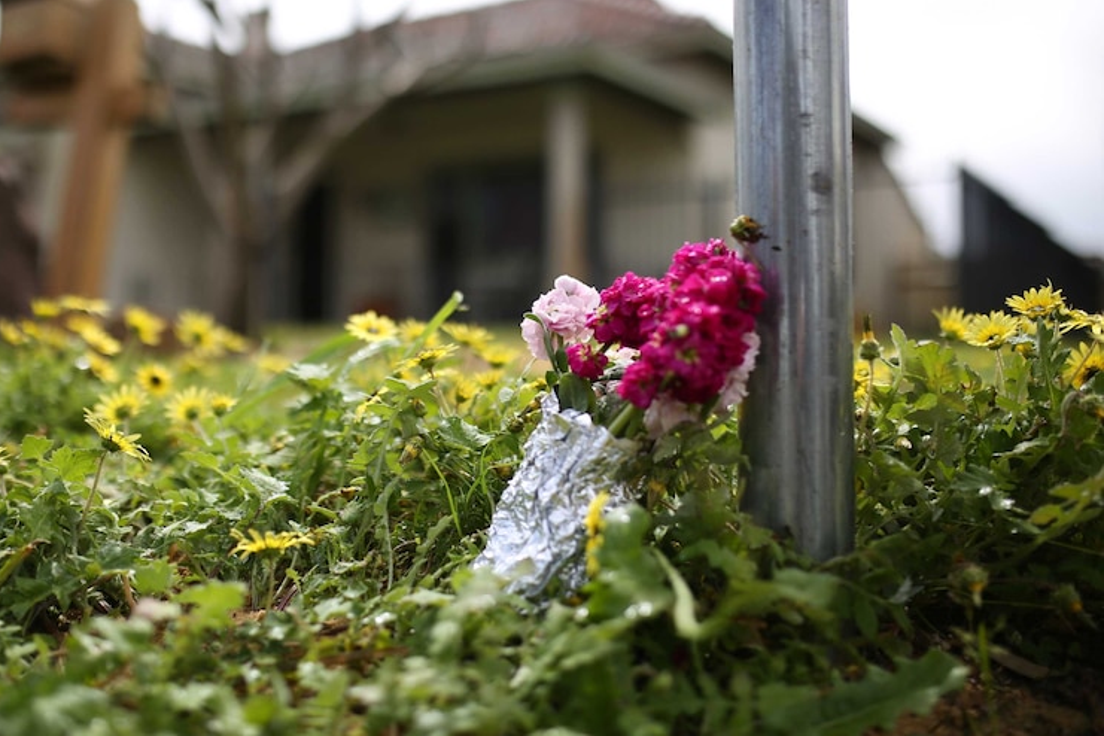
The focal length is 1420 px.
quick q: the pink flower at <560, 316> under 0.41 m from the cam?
No.

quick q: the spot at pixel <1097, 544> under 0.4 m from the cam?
No.

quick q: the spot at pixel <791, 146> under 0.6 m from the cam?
No.

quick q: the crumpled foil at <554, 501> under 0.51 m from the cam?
No.

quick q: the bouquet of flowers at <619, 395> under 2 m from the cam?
Yes.

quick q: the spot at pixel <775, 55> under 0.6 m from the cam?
No.

